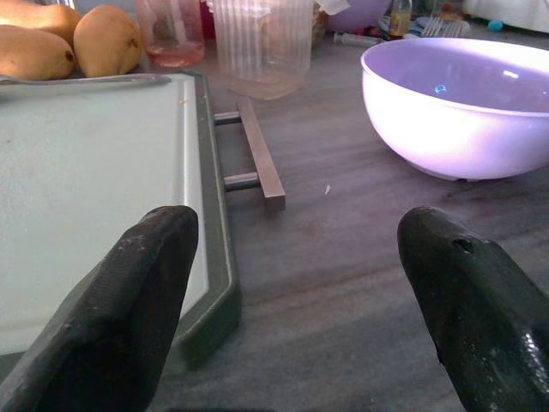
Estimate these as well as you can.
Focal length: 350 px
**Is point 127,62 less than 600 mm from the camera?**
yes

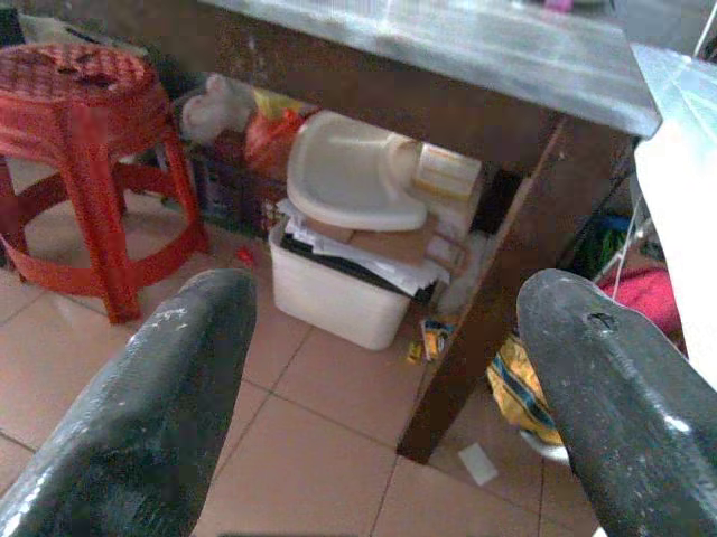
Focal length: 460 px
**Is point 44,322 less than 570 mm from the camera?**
no

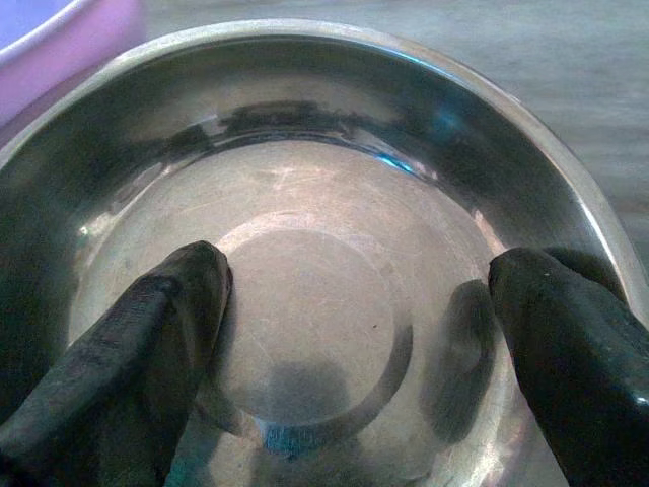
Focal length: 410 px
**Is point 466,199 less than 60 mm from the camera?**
no

